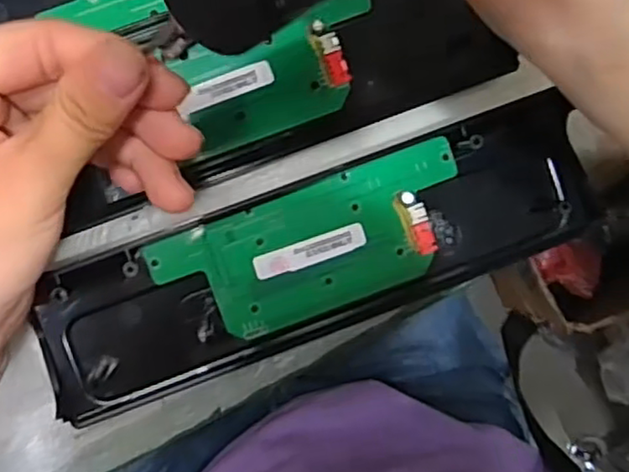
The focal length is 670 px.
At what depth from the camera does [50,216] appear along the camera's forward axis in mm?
188

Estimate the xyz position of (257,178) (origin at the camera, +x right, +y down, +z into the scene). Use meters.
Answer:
(-0.025, -0.025, 0.291)

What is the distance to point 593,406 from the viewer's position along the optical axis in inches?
46.33

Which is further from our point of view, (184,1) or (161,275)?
(161,275)

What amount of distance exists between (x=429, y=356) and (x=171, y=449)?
0.636ft

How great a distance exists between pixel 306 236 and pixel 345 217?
0.062 ft

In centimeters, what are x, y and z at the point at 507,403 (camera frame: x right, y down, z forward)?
(14.5, 12.7, 52.5)

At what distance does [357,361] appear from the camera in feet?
1.522

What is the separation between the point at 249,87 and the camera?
281 mm

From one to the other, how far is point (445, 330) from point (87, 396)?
0.994ft

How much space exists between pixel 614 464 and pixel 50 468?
104.1 centimetres

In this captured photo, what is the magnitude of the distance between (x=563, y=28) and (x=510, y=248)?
172 mm

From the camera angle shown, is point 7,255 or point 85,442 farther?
point 85,442

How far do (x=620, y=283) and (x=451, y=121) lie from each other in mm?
753

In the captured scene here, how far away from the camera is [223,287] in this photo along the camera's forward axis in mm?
281

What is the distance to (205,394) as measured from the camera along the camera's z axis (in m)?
0.299

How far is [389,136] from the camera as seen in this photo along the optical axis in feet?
0.975

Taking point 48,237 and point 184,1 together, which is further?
point 48,237

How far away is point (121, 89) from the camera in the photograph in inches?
7.07

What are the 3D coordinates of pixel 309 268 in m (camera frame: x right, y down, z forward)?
(-0.003, 0.014, 0.287)

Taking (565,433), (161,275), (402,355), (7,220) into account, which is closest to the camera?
(7,220)

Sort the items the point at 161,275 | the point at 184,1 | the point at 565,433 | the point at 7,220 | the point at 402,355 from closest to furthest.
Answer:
the point at 184,1, the point at 7,220, the point at 161,275, the point at 402,355, the point at 565,433

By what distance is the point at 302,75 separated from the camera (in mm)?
284
